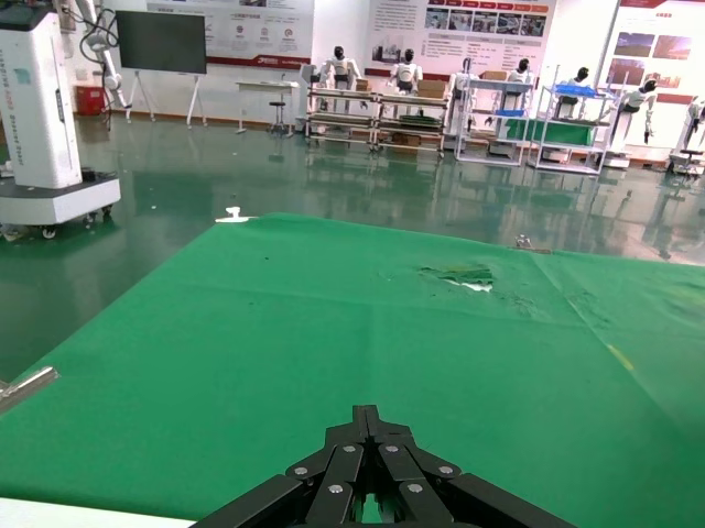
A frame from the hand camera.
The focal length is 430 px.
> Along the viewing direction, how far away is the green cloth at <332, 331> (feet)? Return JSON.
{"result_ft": 1.5}
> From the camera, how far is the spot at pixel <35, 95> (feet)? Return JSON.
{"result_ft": 7.0}
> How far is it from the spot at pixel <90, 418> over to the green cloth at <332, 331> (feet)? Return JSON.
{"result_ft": 0.8}
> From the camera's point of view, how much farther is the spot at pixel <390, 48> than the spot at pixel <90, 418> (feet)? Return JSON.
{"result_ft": 16.5}
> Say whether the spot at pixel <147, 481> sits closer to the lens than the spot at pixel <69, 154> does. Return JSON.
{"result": true}
